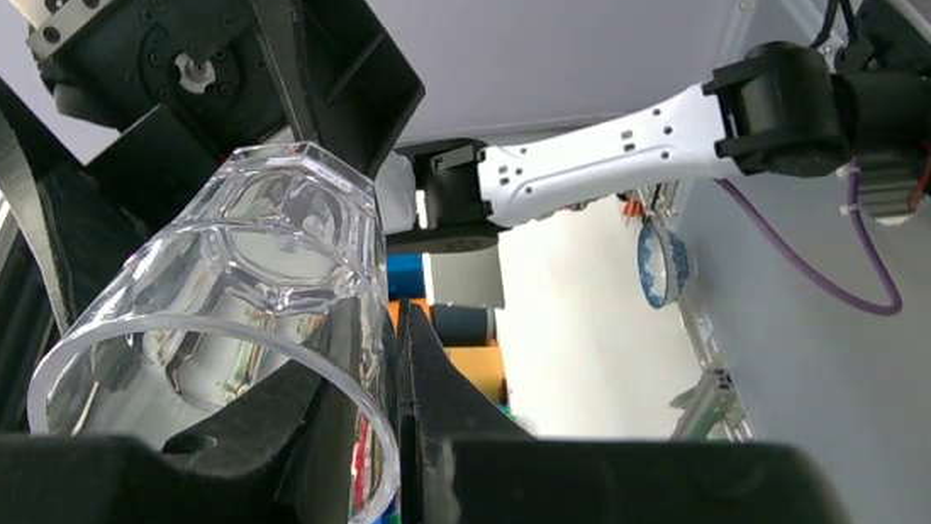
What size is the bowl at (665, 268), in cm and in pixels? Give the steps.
Actual span ~ 10.3 cm
Edge pixels: (666, 229), (666, 304)
Span in the image = 304 - 229 = 75 px
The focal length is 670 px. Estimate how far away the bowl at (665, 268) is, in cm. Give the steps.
Depth = focal length * actual span / span in the image = 670 * 10.3 / 75 = 92.0 cm
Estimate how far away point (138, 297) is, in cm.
11.0
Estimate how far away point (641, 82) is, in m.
0.823
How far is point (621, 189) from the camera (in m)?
0.512
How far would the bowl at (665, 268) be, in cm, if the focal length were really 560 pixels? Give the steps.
Depth = focal length * actual span / span in the image = 560 * 10.3 / 75 = 76.9 cm
